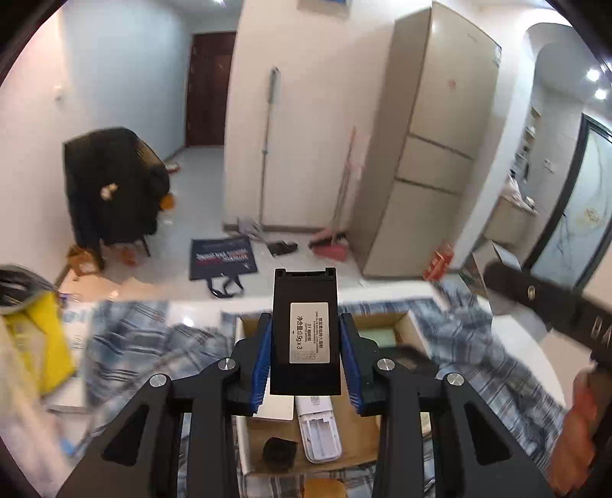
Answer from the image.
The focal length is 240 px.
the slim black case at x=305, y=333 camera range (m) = 0.1
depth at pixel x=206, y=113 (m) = 3.1
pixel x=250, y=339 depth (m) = 0.1
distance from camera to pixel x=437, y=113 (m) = 0.9
